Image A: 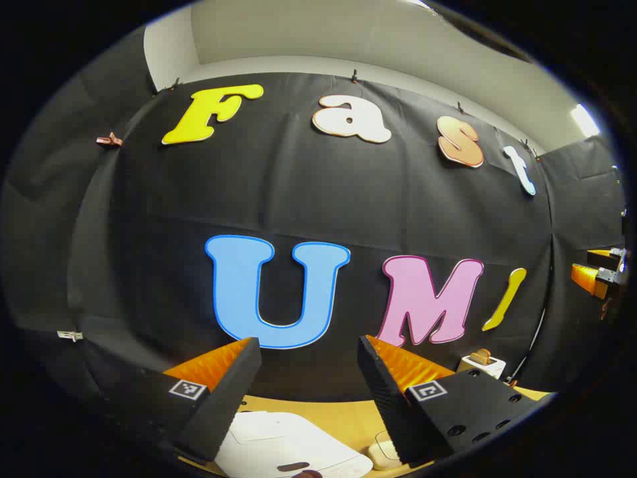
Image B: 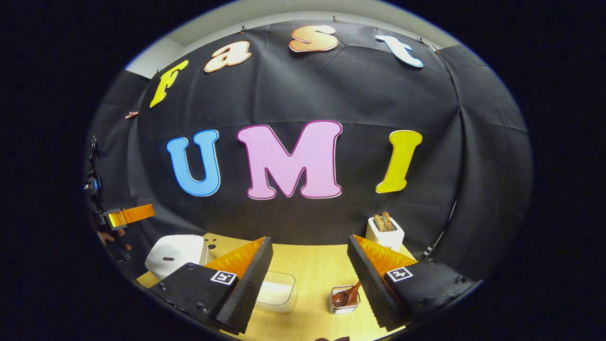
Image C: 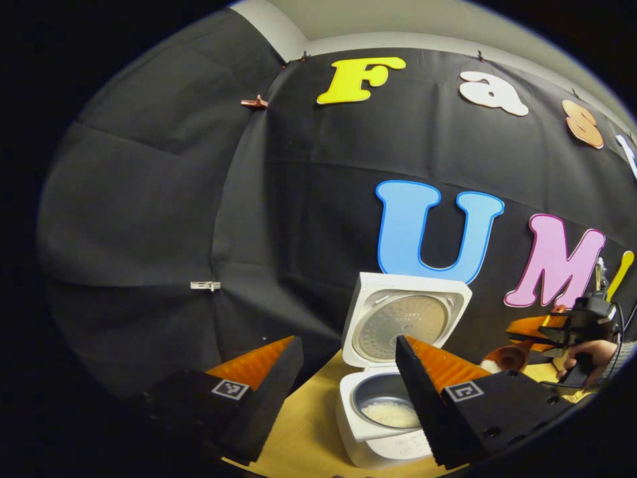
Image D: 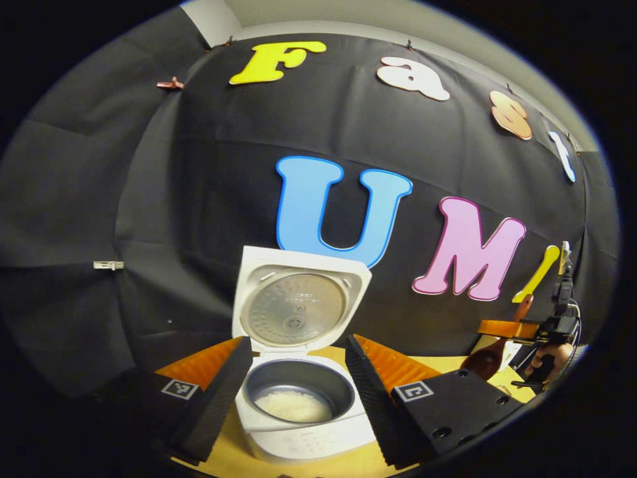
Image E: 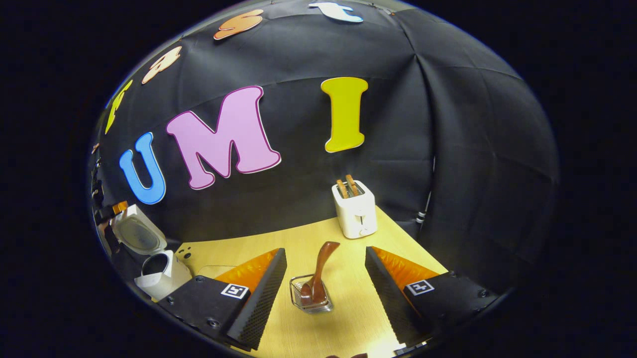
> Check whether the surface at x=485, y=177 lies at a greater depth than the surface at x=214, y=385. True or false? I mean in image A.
True.
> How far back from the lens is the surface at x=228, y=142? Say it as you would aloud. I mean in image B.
Five hundred eleven millimetres.
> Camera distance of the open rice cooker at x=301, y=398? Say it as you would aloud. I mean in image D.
Three hundred fifty-two millimetres.
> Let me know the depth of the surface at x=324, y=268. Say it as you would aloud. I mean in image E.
Four hundred twenty-five millimetres.
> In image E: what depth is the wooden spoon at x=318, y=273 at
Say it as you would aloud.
Two hundred ninety-eight millimetres.
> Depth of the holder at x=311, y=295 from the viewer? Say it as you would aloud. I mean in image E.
Two hundred sixty-seven millimetres.
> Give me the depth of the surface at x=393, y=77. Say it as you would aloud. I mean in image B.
Four hundred two millimetres.
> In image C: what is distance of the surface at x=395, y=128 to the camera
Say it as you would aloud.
Four hundred ninety-three millimetres.
